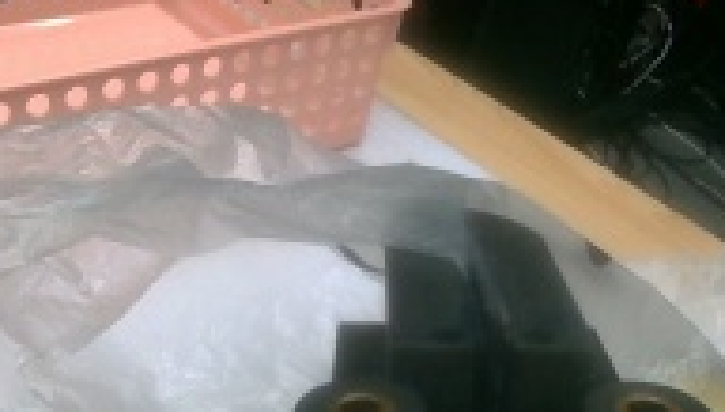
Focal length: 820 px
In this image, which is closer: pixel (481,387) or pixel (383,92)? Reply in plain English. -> It looks like pixel (481,387) is nearer.
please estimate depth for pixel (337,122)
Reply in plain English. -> About 430 millimetres from the camera.
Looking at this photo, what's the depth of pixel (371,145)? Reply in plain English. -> Estimated at 455 millimetres.
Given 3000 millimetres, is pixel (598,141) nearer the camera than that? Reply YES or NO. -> YES
